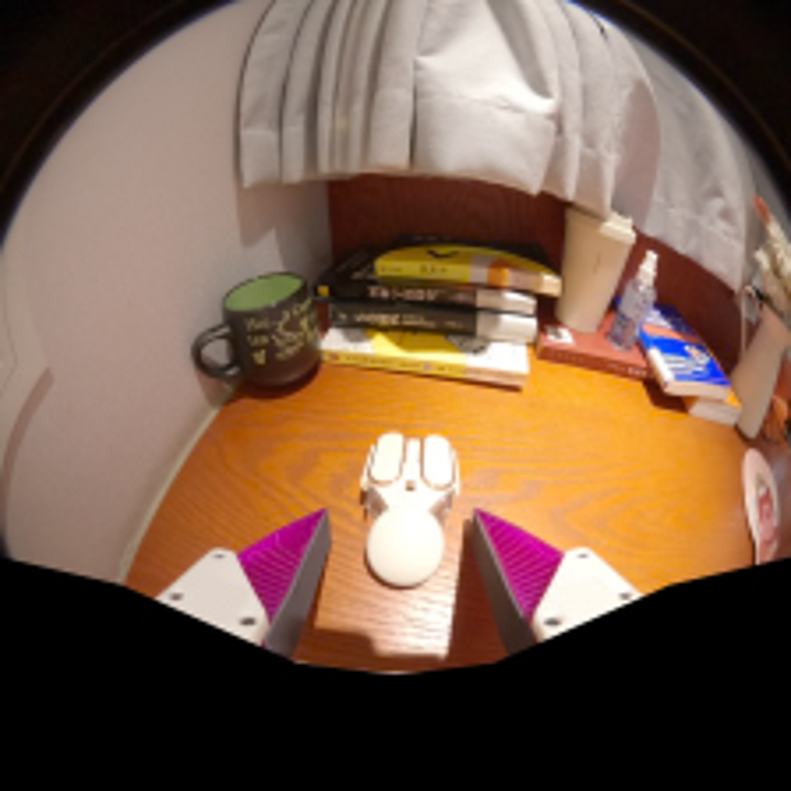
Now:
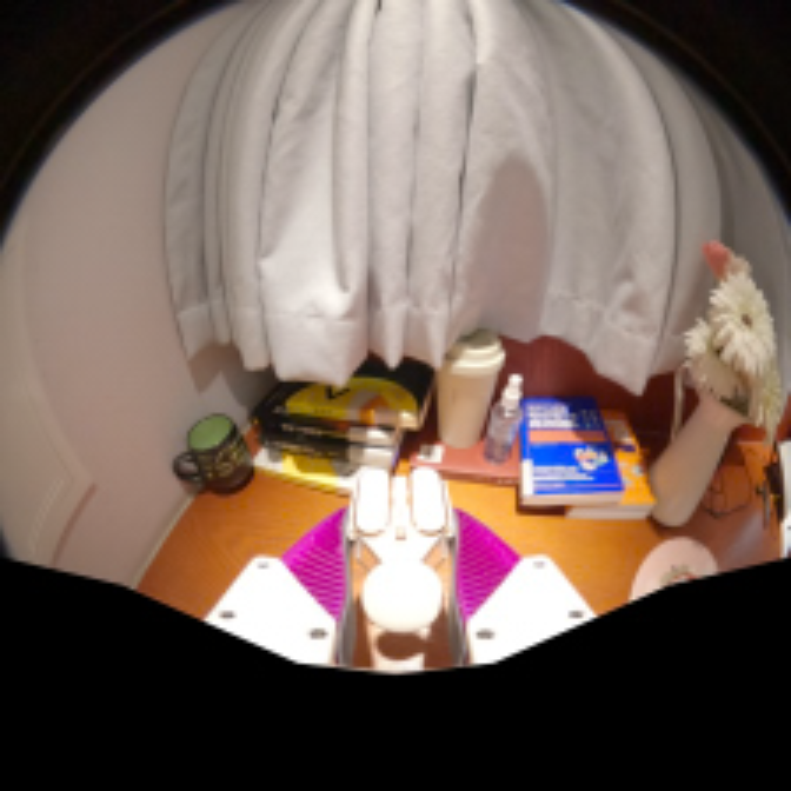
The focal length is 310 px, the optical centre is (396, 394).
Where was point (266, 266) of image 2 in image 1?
[427, 61]
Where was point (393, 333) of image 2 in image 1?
[574, 162]
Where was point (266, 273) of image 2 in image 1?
[428, 65]
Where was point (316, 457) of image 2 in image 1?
[424, 331]
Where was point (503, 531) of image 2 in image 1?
[651, 422]
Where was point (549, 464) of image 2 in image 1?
[673, 354]
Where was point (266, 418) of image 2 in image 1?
[340, 286]
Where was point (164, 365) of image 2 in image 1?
[205, 191]
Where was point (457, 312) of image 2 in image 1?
[615, 169]
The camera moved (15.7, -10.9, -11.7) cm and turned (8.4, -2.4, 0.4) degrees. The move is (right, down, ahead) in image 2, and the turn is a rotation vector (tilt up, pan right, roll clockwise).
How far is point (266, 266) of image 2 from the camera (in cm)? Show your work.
Same point in image 1: (427, 61)
Lens distortion: too large to triangulate
Depth ≈ 26.8 cm
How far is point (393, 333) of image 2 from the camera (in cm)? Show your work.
Same point in image 1: (574, 162)
Lens distortion: too large to triangulate
Depth ≈ 30.3 cm
